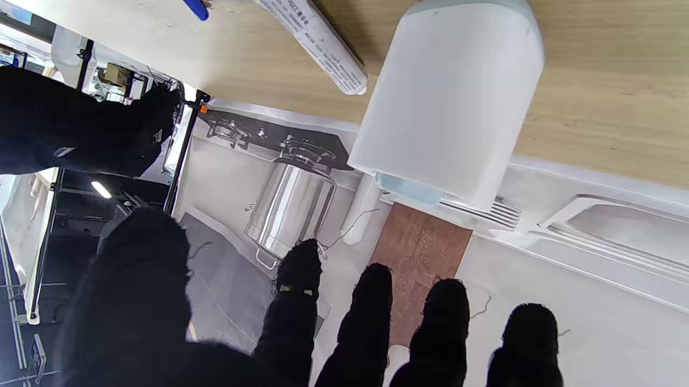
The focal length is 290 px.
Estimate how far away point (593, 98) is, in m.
0.228
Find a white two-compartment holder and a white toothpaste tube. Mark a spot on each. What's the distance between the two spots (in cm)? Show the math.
White two-compartment holder: at (452, 101), depth ≈ 16.0 cm
White toothpaste tube: at (317, 37), depth ≈ 23.7 cm
Difference across the image ≈ 11.2 cm
Depth difference = 23.7 − 16.0 = 7.7 cm
Total distance = √(difference across the image² + depth difference²) = √(11.2² + 7.7²) = 13.6 cm
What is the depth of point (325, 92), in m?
0.479
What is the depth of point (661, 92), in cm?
19.2
